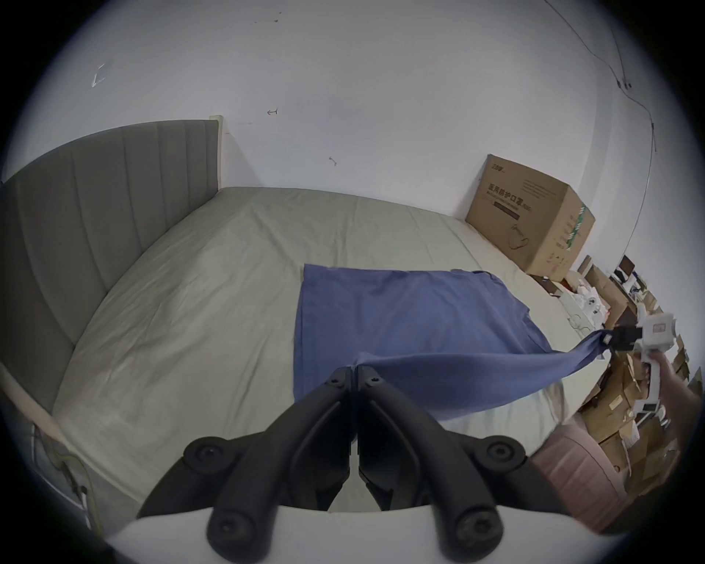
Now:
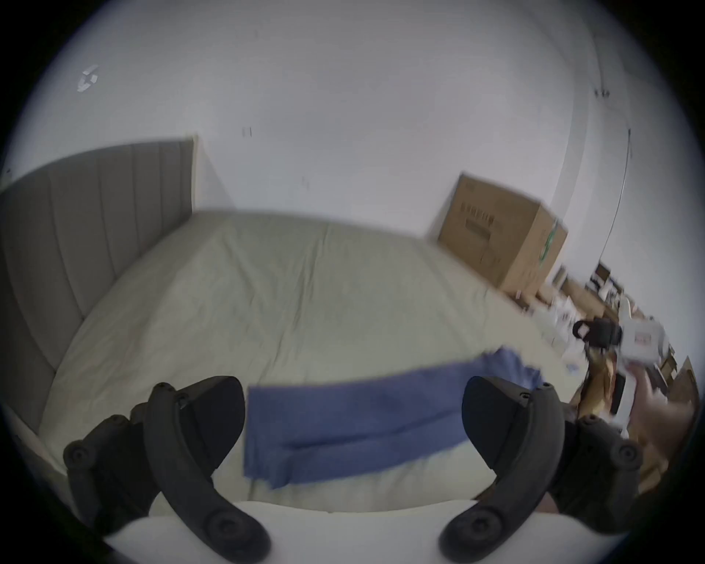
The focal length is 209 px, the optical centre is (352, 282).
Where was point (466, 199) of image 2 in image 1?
[494, 180]
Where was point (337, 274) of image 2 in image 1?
[368, 245]
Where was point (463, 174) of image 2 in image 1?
[490, 155]
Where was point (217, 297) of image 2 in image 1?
[249, 264]
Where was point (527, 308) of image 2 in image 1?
[553, 293]
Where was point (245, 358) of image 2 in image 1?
[278, 321]
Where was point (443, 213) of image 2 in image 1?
[471, 193]
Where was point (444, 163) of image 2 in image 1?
[472, 142]
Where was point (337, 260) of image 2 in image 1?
[368, 232]
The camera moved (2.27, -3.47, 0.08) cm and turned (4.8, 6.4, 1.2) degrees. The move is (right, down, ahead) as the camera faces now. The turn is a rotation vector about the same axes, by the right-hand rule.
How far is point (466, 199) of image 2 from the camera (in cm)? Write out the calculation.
Same point in image 1: (494, 180)
Lens distortion: too large to triangulate
Depth by eye ≈ 111.9 cm
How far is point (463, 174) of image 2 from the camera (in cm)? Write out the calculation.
Same point in image 1: (490, 155)
Lens distortion: too large to triangulate
Depth by eye ≈ 111.0 cm
